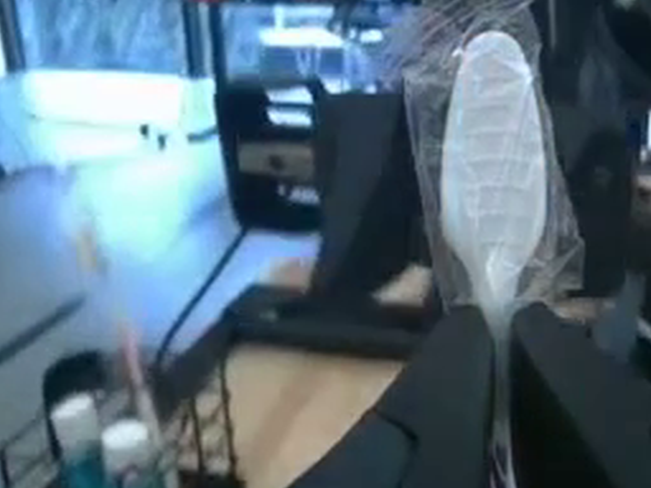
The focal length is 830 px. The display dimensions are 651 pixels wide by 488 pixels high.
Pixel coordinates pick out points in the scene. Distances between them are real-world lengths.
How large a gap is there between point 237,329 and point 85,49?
508.5cm

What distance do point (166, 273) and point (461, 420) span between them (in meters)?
3.043

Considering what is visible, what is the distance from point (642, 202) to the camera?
23.8 cm

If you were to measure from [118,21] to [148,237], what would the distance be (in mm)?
2383

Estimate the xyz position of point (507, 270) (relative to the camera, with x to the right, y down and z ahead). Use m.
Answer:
(0.024, 0.004, 0.108)

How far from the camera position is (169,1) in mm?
5085

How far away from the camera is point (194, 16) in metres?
4.833

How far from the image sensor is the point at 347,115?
0.854 ft

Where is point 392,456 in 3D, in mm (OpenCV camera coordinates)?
(6, 17, 66)

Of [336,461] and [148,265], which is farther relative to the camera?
[148,265]

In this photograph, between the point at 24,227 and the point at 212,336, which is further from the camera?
the point at 24,227

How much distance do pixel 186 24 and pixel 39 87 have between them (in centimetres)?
108.7

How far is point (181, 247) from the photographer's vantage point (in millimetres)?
3283

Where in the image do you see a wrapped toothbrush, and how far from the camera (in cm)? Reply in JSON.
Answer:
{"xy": [489, 163], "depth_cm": 11.7}

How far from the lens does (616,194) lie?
0.224 m

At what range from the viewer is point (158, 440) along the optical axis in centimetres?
44.0

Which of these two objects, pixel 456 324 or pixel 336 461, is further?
pixel 456 324

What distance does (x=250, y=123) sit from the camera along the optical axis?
0.960ft
